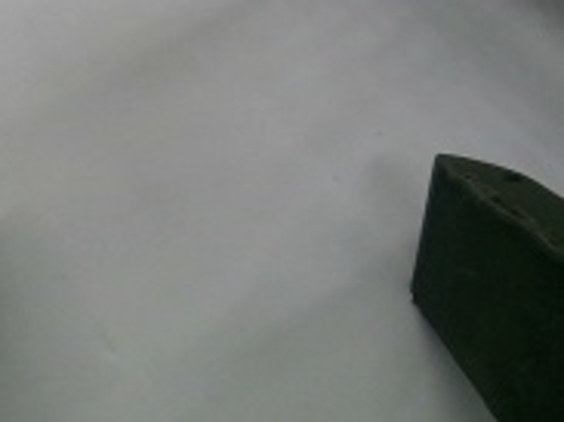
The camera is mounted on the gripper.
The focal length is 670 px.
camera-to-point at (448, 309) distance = 0.108 m.
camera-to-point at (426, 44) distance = 0.172 m.
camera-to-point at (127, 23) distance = 0.159 m.
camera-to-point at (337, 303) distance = 0.139 m.
